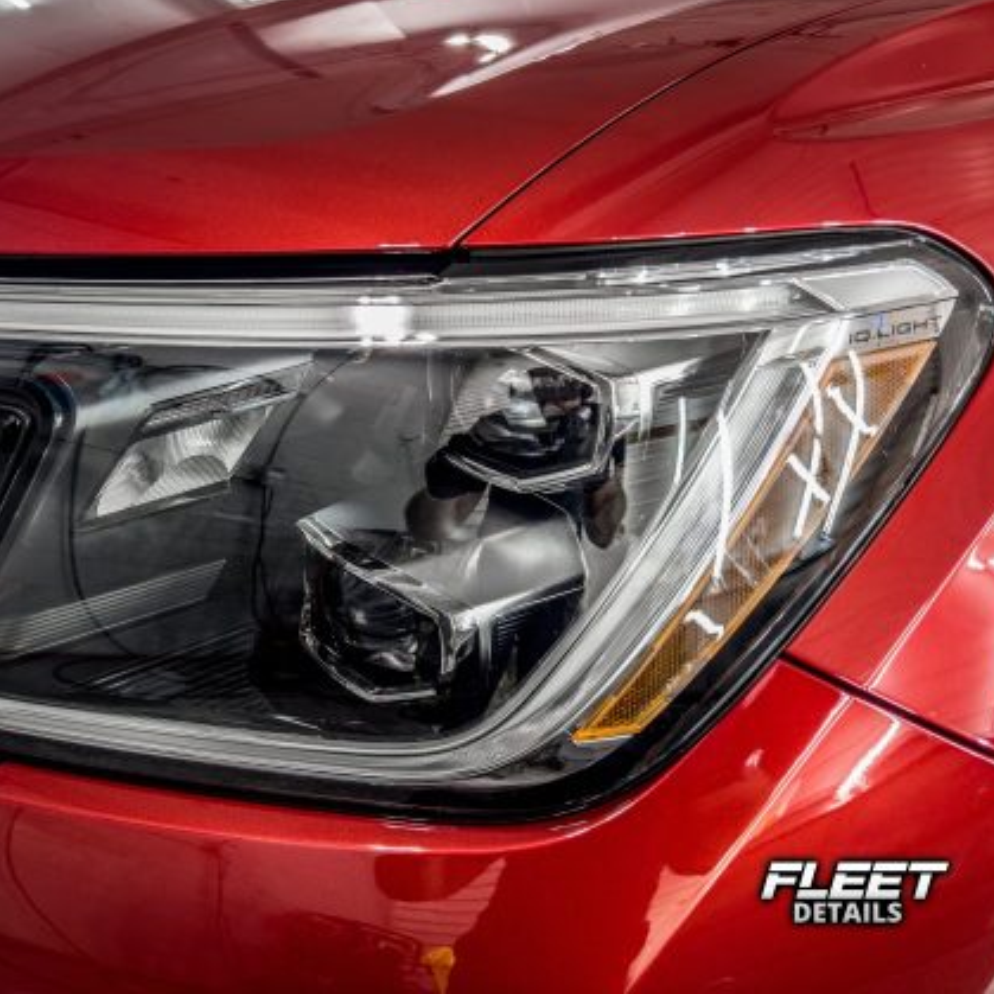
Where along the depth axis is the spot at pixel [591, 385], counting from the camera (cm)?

Maybe 98.6cm.

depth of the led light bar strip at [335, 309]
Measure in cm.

101.2cm or so.

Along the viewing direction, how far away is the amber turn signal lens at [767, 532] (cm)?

Estimated at 96.7cm.

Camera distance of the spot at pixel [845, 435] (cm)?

Roughly 96.9cm from the viewpoint.

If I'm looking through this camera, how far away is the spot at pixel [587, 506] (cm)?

The camera is 98.9cm from the spot at pixel [587, 506].

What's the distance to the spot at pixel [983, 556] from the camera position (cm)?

It's about 96.0cm away.

